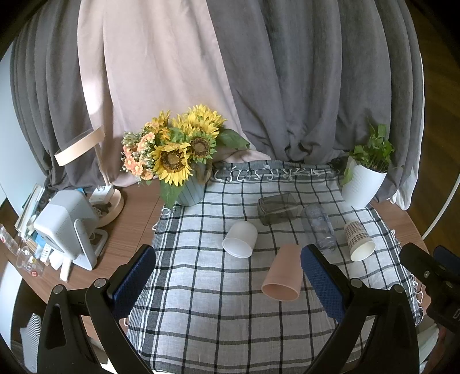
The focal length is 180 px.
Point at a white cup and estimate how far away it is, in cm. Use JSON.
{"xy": [240, 239], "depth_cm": 35.2}
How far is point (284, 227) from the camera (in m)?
0.45
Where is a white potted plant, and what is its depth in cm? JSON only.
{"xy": [368, 164], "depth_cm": 37.9}
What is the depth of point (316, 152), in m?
0.53
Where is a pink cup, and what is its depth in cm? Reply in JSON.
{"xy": [288, 265], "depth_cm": 30.1}
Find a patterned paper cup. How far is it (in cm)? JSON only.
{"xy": [361, 244], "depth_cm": 30.5}
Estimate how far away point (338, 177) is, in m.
0.56
